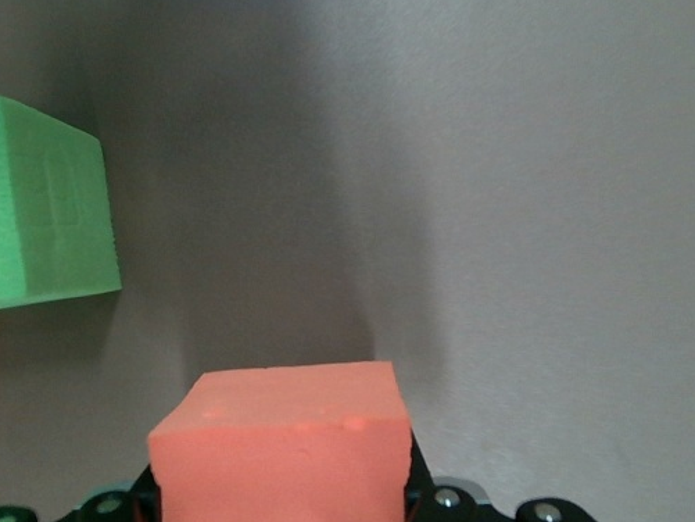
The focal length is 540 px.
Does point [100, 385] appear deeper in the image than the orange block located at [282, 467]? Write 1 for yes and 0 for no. 1
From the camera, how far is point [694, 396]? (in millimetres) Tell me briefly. Roughly 196 millimeters.
